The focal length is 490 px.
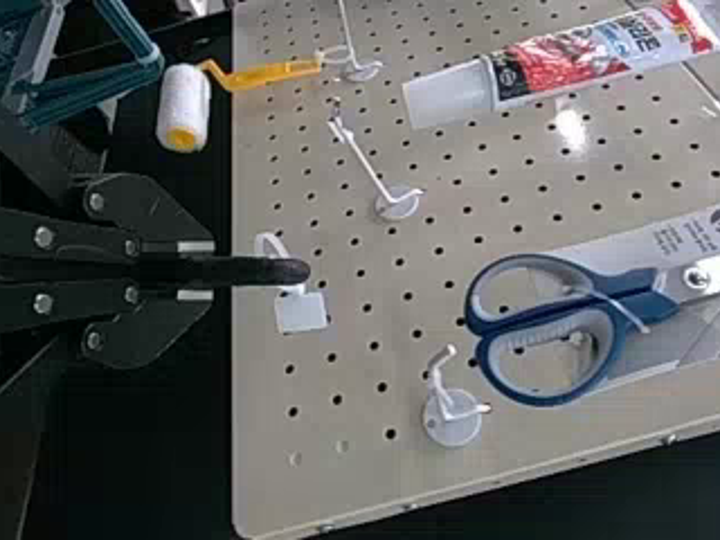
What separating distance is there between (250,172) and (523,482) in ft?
1.079

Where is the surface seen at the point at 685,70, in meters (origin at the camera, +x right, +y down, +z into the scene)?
(0.267, -0.164, 0.374)

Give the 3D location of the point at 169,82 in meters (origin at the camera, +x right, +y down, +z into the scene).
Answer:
(-0.177, -0.177, 0.477)

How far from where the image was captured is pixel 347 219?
38.2 centimetres

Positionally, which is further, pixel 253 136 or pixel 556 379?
pixel 253 136

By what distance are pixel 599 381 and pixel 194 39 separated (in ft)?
2.174

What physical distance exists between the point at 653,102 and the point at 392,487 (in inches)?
13.65

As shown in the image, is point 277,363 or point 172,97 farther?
point 172,97

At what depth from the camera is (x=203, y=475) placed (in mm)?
357

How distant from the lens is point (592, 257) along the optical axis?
0.723ft

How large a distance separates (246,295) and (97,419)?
173mm

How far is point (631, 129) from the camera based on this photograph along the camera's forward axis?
14.05 inches

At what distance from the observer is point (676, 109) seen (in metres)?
0.356

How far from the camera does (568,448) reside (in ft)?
0.840

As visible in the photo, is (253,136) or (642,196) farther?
(253,136)

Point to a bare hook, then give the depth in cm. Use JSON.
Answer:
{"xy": [453, 417], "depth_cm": 27.5}

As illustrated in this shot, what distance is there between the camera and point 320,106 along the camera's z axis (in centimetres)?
46.6

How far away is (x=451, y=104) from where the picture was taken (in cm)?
29.4
